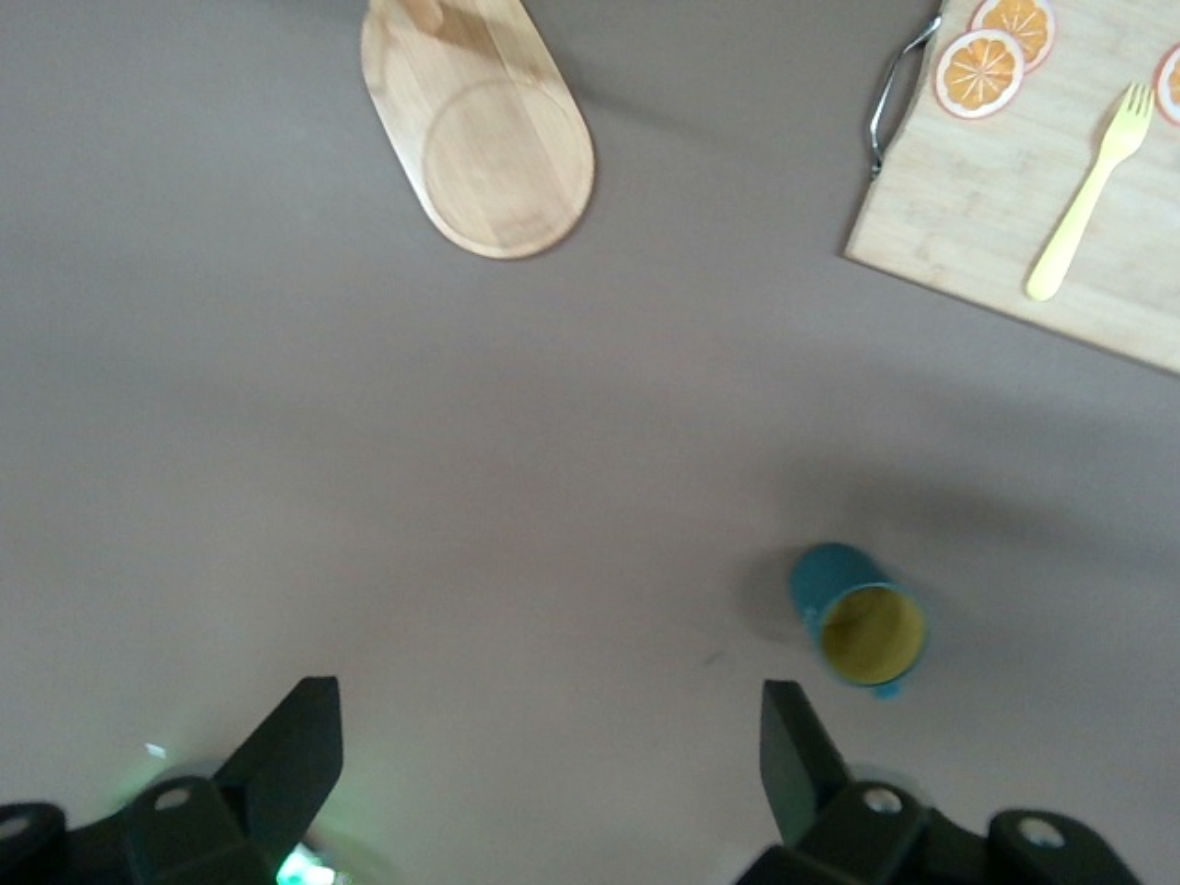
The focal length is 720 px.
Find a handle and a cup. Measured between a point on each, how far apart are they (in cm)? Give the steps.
Handle: at (1051, 268), depth ~ 53.1 cm
Cup: at (887, 646), depth ~ 50.9 cm
Gap across the image ~ 30.7 cm
Depth gap = 53.1 - 50.9 = 2.2 cm
Total distance = sqrt(gap across the image**2 + depth gap**2) = sqrt(30.7**2 + 2.2**2) = 30.8 cm
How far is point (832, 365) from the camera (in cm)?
57.0
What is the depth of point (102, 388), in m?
0.594
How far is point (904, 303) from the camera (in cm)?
55.8
